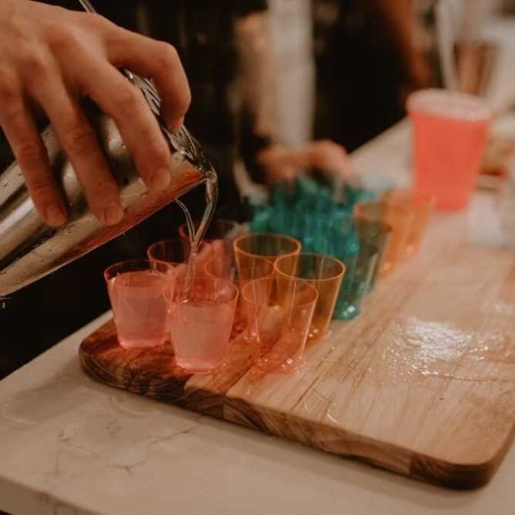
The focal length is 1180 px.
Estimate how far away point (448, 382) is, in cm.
77.6
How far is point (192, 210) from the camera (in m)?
1.004
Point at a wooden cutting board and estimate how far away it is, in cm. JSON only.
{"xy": [389, 370], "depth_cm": 78.6}
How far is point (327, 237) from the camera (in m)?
0.892
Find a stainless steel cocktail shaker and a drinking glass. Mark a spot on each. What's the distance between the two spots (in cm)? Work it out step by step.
Stainless steel cocktail shaker: pixel (37, 247), depth ≈ 73.2 cm
Drinking glass: pixel (447, 143), depth ≈ 115.6 cm
Difference across the image ≈ 36.0 cm
Depth difference = 115.6 - 73.2 = 42.4 cm
Total distance = √(difference across the image² + depth difference²) = √(36.0² + 42.4²) = 55.6 cm
